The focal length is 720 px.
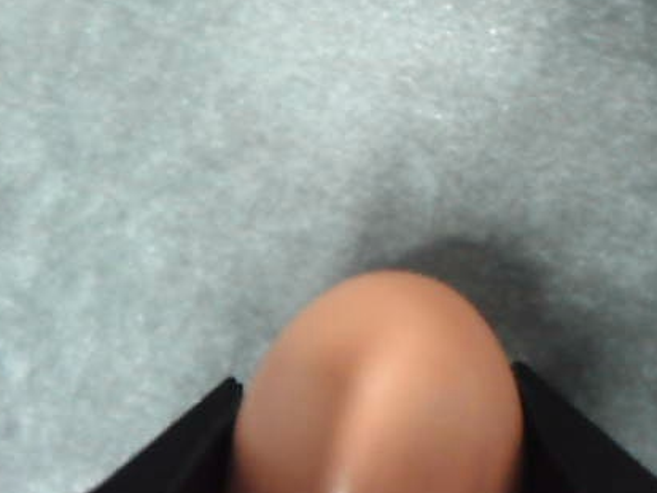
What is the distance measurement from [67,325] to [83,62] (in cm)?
5.3

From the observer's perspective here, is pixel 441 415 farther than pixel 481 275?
No

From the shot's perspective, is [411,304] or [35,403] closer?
[411,304]

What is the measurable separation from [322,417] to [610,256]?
63 mm

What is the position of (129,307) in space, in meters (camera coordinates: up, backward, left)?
(-0.012, -0.143, 0.038)

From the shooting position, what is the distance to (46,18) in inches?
5.98

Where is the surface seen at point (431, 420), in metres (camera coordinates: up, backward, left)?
(-0.021, -0.088, -0.013)

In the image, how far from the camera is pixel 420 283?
10.4 centimetres

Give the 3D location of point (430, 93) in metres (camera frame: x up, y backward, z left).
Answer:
(0.029, -0.132, -0.019)

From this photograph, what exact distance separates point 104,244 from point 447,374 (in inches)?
3.21

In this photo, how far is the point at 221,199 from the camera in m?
0.140

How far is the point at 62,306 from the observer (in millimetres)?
146

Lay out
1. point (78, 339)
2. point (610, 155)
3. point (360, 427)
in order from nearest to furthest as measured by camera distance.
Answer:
point (360, 427)
point (610, 155)
point (78, 339)

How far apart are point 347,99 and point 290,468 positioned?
0.073 meters

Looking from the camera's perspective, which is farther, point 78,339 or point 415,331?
point 78,339

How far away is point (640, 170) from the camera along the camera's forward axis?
123 millimetres

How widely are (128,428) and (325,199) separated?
5.8 centimetres

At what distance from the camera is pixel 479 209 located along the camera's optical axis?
12.8cm

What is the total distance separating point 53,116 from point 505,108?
3.57 inches

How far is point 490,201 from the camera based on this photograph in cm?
12.8

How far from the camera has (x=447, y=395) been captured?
3.55 inches

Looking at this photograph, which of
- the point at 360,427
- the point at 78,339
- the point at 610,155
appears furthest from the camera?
the point at 78,339

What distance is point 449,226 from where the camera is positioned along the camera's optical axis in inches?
5.10
